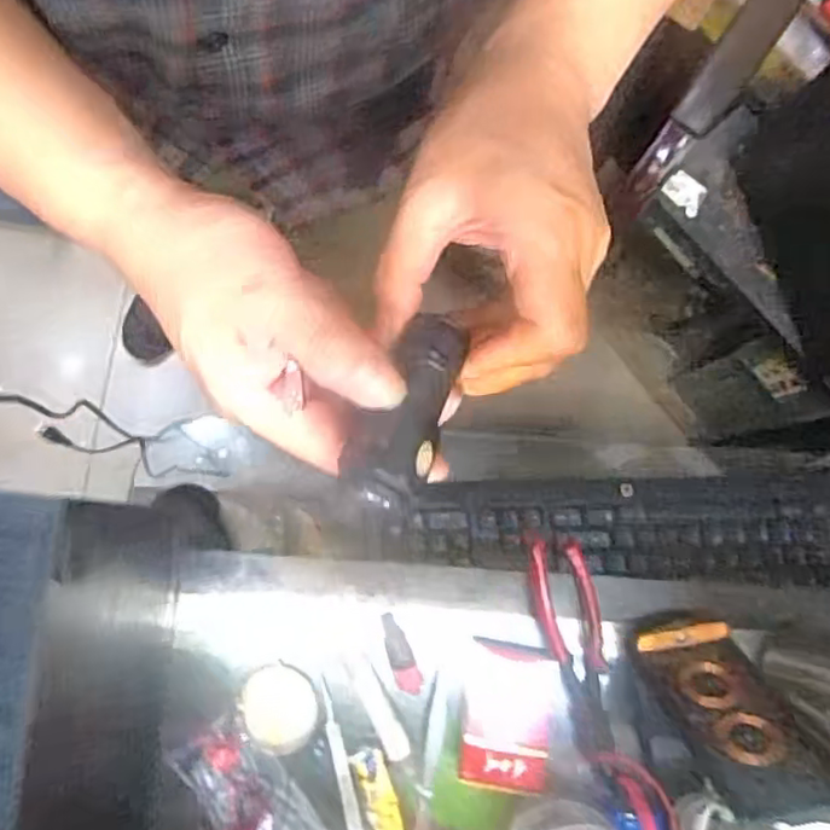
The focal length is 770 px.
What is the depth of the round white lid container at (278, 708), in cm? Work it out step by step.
Opposite edges: (278, 661), (278, 755)
Actual size parallel to the image plane ≈ 6.5 cm
Size in the image = 755 - 661 = 94 px
Depth = focal length * actual size / size in the image = 770 * 6.5 / 94 = 53.2 cm
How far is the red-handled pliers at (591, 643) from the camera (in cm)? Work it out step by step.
Opposite edges: (543, 538), (594, 764)
Actual size parallel to the image plane ≈ 16.0 cm
Size in the image = sqrt((594 - 543)^2 + (764 - 538)^2) = 232 px
Depth = focal length * actual size / size in the image = 770 * 16.0 / 232 = 53.1 cm
